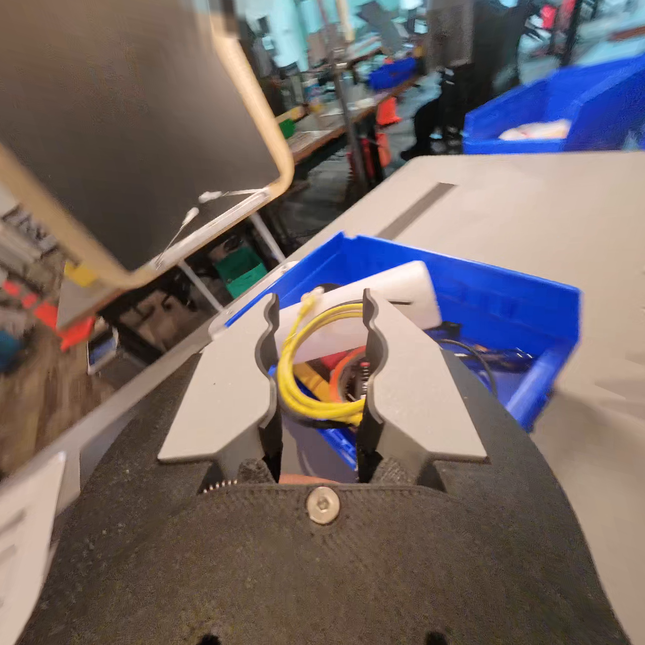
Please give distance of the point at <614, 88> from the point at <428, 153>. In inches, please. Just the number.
89.7
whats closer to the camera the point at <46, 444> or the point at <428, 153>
point at <46, 444>
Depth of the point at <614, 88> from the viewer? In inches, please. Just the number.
19.0
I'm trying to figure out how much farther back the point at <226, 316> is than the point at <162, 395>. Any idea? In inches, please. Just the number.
17.7
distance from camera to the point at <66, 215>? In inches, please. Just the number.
13.5
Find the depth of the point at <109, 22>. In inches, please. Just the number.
13.0
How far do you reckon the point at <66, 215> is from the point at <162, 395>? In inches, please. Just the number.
16.4
